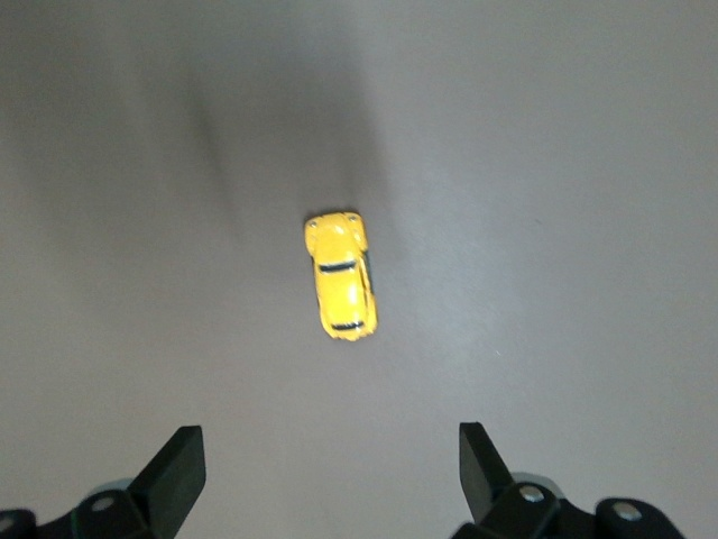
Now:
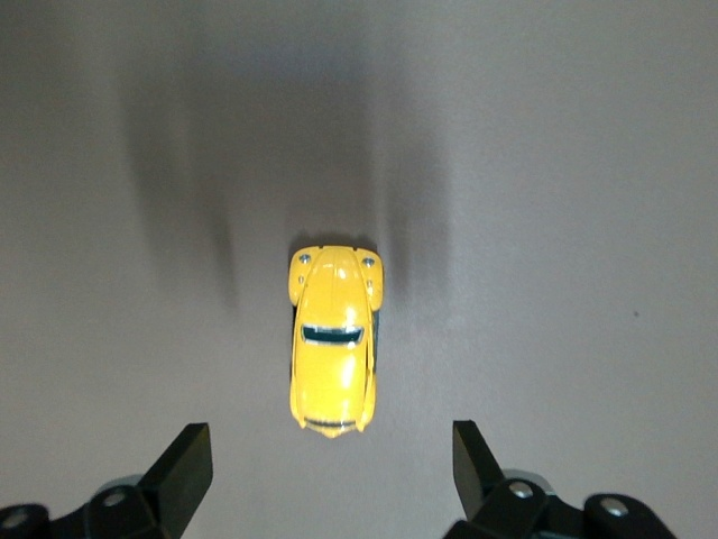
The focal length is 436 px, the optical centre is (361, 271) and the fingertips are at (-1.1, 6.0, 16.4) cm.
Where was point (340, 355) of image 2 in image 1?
[345, 277]
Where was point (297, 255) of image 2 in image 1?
[308, 223]
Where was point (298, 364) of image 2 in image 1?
[321, 288]
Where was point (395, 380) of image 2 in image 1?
[388, 297]
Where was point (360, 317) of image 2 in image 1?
[353, 253]
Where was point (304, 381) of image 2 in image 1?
[327, 298]
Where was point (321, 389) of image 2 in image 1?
[338, 302]
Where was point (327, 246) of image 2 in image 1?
[325, 215]
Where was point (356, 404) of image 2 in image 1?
[362, 309]
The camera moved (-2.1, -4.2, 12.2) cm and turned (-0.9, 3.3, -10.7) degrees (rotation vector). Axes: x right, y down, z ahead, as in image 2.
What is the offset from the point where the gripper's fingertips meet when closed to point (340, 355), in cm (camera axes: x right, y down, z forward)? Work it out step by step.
Match in image 1: (345, 277)
Lens distortion: small
With the camera's turn undone = (345, 277) rotated by (0.9, -3.3, 10.7) degrees = (320, 265)
Shift in y = 265 - 355 = -90 px
Pixels from centre = 265 - 271 = -6 px
Depth = (focal length * move down - pixels from centre * move ahead) / shift = (436 * (-4.2) - (-6) * 12.2) / (-90) = (-1831.2 - (-73.2)) / (-90) = -1758 / (-90) = 19.5 cm
Right of the camera = (x - centre x) * depth / focal length = (340 - 361) * 19.5 / 436 = -0.9 cm
Down from the camera = (y - centre y) * depth / focal length = (355 - 271) * 19.5 / 436 = 3.8 cm
From the fingertips = (right, down, depth) - fingertips = (-0.9, 3.8, 19.5) - (-1.1, 6.0, 16.4) = (0.2, -2.2, 3.1) cm
Between the fingers? no
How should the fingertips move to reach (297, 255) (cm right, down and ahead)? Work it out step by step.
Match in image 1: (308, 223)
Lens distortion: small
With the camera's turn undone = (308, 223) rotated by (0.9, -3.3, 10.7) degrees = (293, 204)
Shift in y = 204 - 255 = -51 px
Pixels from centre = 204 - 271 = -67 px
Depth = (focal length * move down - pixels from centre * move ahead) / shift = (436 * (-4.2) - (-67) * 12.2) / (-51) = (-1831.2 - (-817.4)) / (-51) = -1013.8 / (-51) = 19.9 cm
Right of the camera = (x - centre x) * depth / focal length = (297 - 361) * 19.9 / 436 = -2.9 cm
Down from the camera = (y - centre y) * depth / focal length = (255 - 271) * 19.9 / 436 = -0.7 cm
From the fingertips = (right, down, depth) - fingertips = (-2.9, -0.7, 19.9) - (-1.1, 6.0, 16.4) = (-1.8, -6.7, 3.5) cm
Between the fingers? no
